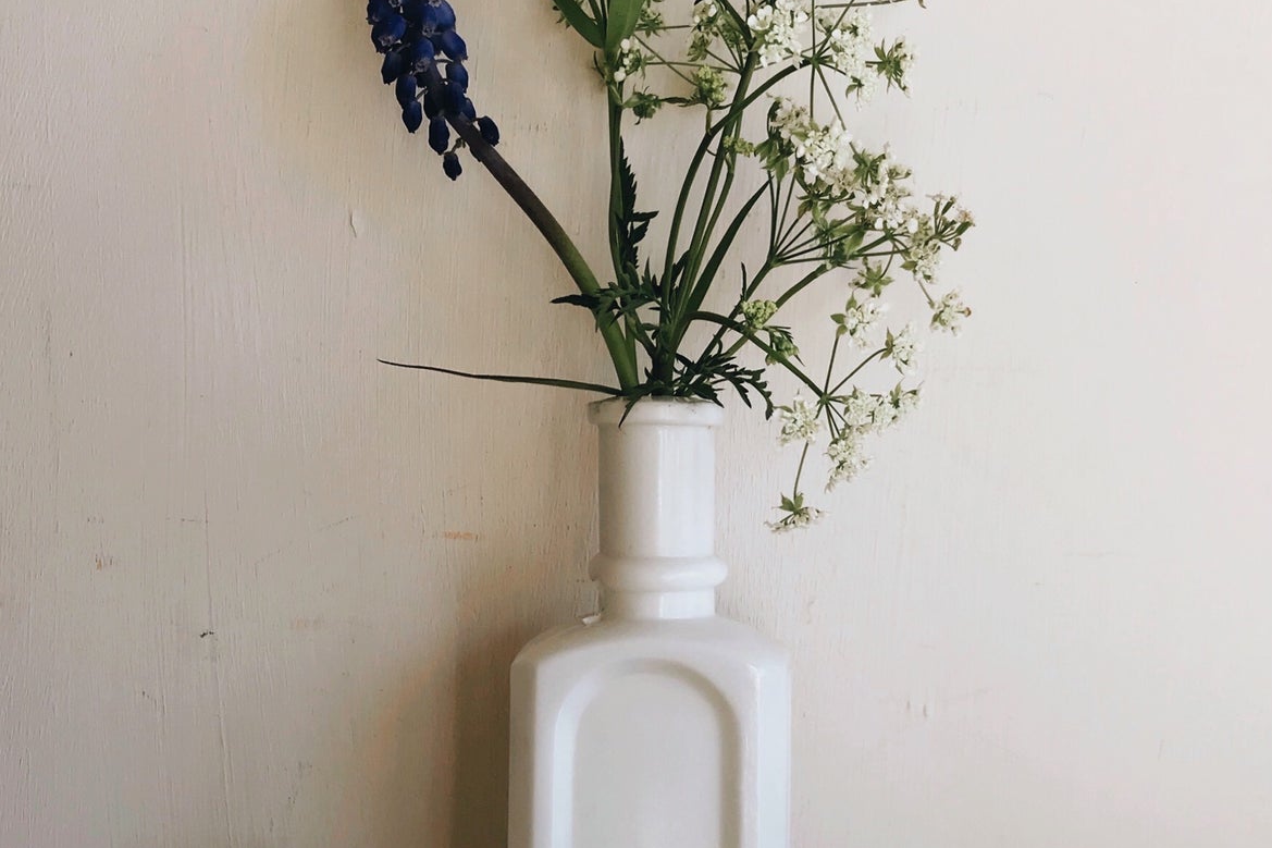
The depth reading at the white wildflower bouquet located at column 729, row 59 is 15 inches.
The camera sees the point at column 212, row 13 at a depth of 15 inches.
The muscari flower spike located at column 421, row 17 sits 14 inches from the camera.
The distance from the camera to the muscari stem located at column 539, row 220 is 14 inches.
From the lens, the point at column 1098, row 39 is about 15 inches away.
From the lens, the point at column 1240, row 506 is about 16 inches away.
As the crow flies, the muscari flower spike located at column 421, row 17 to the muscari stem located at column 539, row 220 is 2 inches.
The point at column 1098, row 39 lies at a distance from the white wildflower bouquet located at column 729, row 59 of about 3 inches.
